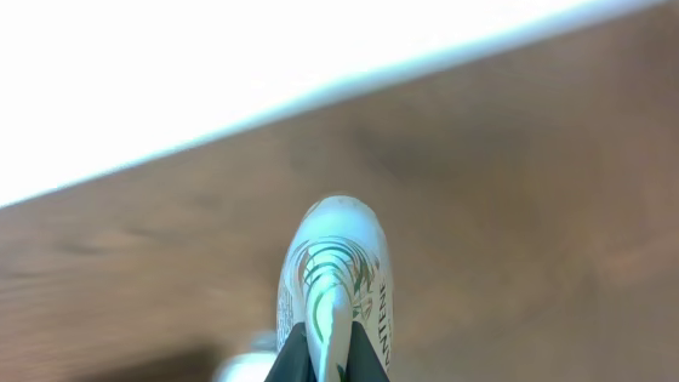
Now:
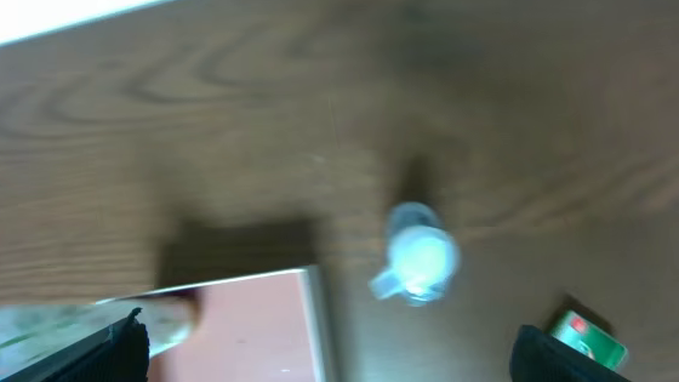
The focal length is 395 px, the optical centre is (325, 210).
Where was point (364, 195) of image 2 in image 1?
[256, 324]
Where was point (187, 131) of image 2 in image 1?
[110, 279]
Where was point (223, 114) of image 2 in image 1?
[141, 262]
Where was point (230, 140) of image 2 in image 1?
[145, 283]
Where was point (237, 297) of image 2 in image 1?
out of view
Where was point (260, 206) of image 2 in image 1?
[167, 341]
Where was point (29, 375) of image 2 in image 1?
on the gripper
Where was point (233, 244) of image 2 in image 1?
[141, 379]
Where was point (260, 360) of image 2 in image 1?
out of view
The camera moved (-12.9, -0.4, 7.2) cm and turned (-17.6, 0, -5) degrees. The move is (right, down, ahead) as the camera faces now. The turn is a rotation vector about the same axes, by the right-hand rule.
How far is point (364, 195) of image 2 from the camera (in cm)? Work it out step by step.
Match in image 1: (256, 324)
Lens distortion: small
Corrected for the turn = (256, 324) rotated by (17.6, 0, 5) degrees = (254, 194)
Parallax in x = 254 - 364 = -110 px
Pixels from centre = 254 - 325 = -71 px
Depth = (focal length × move right - pixels from centre × move ahead) / parallax = (395 × (-12.9) - (-71) × 7.2) / (-110) = (-5095.5 - (-511.2)) / (-110) = -4584.3 / (-110) = 41.7 cm
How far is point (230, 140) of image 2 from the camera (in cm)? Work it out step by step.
Match in image 1: (145, 283)
Lens distortion: small
Corrected for the turn = (145, 283) rotated by (17.6, 0, 5) degrees = (145, 145)
Parallax in x = 145 - 230 = -85 px
Pixels from centre = 145 - 325 = -180 px
Depth = (focal length × move right - pixels from centre × move ahead) / parallax = (395 × (-12.9) - (-180) × 7.2) / (-85) = (-5095.5 - (-1296)) / (-85) = -3799.5 / (-85) = 44.7 cm
